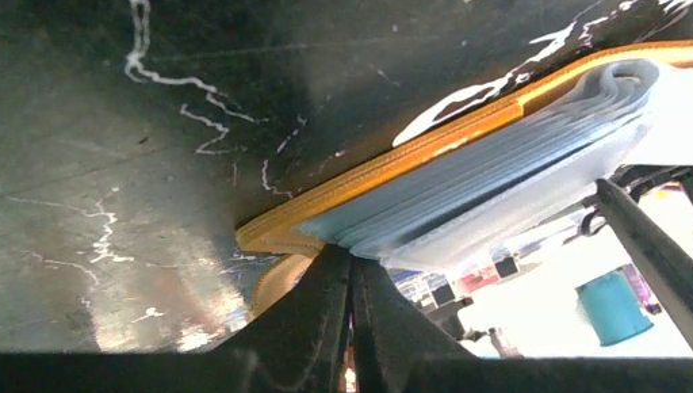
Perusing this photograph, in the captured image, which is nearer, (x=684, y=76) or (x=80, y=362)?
(x=80, y=362)

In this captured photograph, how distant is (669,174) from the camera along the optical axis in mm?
416

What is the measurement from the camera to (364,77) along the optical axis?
71 millimetres

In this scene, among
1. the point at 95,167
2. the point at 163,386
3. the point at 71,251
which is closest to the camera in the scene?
the point at 163,386

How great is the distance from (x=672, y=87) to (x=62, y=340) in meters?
0.14

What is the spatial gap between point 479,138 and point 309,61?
53mm

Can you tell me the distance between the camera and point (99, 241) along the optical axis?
0.09m

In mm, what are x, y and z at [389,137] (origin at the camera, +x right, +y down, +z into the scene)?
(7, -10, 97)

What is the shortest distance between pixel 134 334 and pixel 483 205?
0.11m

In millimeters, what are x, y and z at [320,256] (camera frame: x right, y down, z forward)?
(-5, 12, 123)

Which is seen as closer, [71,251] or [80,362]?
[80,362]

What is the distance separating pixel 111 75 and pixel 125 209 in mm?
34

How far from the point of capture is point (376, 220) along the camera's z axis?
117mm

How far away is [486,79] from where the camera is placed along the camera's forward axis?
9.0 centimetres

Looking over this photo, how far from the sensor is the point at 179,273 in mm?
125

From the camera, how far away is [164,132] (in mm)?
63

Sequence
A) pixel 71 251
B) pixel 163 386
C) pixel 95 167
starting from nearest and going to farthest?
pixel 163 386 < pixel 95 167 < pixel 71 251

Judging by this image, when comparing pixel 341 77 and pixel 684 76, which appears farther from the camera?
pixel 684 76

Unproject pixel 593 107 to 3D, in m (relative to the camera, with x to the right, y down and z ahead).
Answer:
(0.043, -0.016, 0.101)

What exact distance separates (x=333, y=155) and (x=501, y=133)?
33 mm

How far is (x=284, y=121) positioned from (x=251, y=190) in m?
0.02

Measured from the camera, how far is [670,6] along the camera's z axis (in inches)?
3.64

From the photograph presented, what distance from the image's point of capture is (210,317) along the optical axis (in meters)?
0.20
